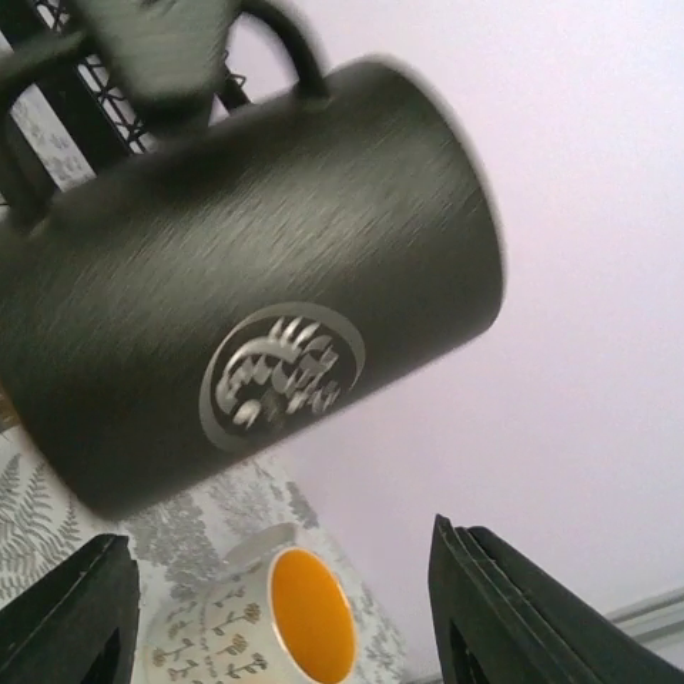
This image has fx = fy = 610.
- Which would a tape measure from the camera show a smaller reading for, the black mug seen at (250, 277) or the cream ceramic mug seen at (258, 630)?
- The black mug.
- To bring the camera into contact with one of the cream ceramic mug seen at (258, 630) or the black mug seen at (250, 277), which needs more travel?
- The cream ceramic mug.
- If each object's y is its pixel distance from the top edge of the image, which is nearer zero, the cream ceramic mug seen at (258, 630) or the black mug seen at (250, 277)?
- The black mug.
